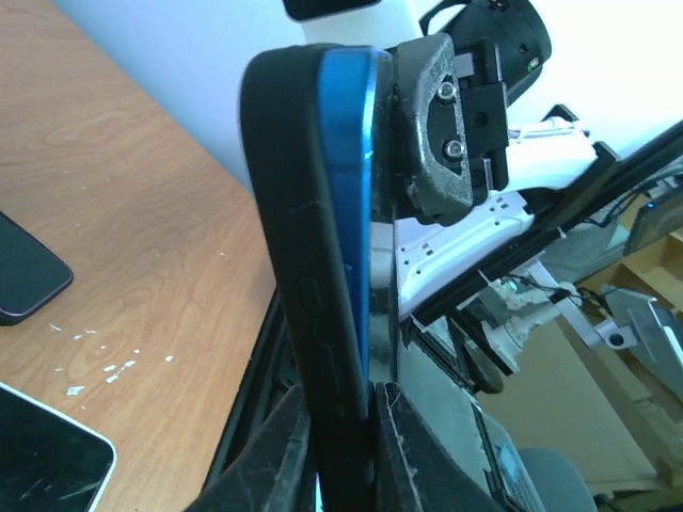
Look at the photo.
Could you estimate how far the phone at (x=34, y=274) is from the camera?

326mm.

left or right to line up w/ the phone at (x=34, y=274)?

Left.

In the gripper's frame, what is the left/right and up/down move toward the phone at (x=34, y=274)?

243mm left / 77mm down.

